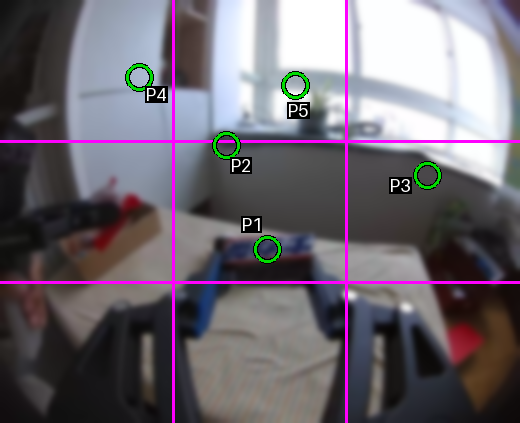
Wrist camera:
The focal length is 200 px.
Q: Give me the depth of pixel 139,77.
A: 440 millimetres.
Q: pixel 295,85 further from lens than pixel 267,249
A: Yes.
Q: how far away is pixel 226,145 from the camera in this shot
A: 877 millimetres.
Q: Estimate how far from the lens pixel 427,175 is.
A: 610 millimetres.
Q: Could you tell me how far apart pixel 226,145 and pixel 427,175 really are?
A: 905 millimetres.
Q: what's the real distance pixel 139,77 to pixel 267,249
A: 657 millimetres.
